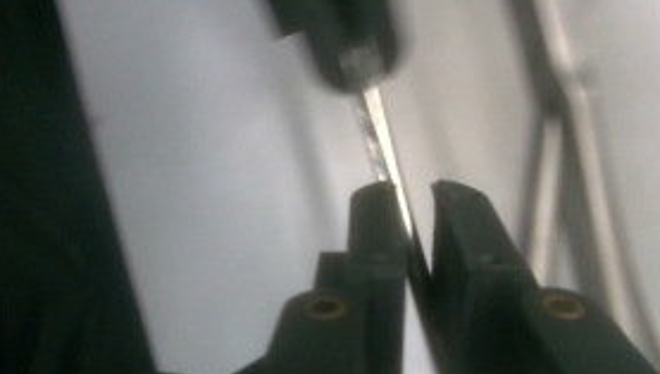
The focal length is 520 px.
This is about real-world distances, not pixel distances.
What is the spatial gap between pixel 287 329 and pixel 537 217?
12.0 centimetres

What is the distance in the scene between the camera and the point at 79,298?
0.705 ft

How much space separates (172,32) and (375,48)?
77 mm

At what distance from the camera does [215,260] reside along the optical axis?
0.161 metres

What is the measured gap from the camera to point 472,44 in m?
0.166

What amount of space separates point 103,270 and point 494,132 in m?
0.162

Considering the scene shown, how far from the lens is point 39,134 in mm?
218

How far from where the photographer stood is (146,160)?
0.163 m

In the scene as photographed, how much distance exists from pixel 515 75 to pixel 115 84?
0.415 feet

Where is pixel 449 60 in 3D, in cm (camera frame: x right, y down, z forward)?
(3.9, -4.1, 16.5)

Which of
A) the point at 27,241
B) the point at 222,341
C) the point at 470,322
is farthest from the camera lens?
the point at 27,241

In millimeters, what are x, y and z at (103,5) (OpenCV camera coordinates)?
(-69, -56, 165)

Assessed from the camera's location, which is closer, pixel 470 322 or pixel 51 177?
pixel 470 322

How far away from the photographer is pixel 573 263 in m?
0.162

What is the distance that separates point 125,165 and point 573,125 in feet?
0.459

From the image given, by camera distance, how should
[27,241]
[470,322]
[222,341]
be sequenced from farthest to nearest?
[27,241] → [222,341] → [470,322]

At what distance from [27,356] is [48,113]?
9.6 cm

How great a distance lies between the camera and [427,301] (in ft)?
0.309

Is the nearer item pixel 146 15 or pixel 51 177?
pixel 146 15

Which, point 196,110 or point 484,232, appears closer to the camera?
point 484,232

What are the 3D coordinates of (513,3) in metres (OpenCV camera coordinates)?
(0.061, -0.061, 0.167)

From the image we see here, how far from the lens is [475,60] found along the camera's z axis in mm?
165

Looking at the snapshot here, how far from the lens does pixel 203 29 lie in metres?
0.165
